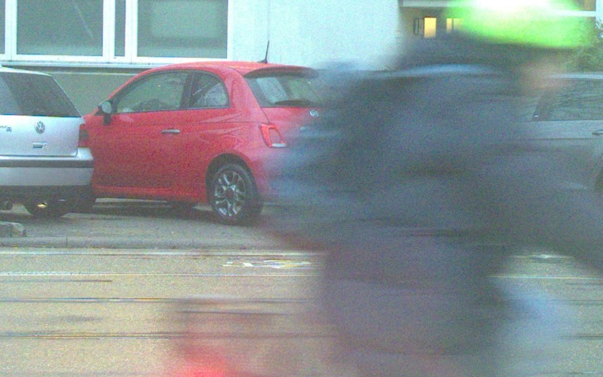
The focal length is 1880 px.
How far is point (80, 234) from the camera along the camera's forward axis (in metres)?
15.9

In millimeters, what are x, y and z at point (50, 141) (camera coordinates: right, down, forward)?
(-2197, -406, 16498)

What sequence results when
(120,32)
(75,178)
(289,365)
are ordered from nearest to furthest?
(289,365) → (75,178) → (120,32)

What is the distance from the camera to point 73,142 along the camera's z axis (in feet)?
54.8

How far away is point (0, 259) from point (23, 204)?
2.44m

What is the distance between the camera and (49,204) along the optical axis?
17.4m

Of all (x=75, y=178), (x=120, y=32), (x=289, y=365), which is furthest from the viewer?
(x=120, y=32)

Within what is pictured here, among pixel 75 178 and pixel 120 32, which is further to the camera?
pixel 120 32

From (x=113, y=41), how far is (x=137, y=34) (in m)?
0.52

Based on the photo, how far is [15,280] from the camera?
40.1 ft

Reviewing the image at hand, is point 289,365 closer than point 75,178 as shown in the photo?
Yes

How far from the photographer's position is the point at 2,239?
15.1 m

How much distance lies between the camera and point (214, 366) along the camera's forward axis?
395 cm

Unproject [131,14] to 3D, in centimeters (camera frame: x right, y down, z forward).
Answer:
(-230, -234, 2554)

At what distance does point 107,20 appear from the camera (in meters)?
25.8

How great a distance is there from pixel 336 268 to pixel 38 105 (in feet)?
43.0

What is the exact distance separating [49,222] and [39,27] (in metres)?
9.72

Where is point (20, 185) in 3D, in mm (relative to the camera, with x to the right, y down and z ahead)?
(-2440, -27, 16377)

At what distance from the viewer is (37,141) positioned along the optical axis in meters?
16.4

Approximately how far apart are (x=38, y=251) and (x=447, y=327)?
35.4ft

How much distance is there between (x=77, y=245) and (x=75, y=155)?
1.74 m

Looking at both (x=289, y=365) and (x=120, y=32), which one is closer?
(x=289, y=365)

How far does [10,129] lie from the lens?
16286mm
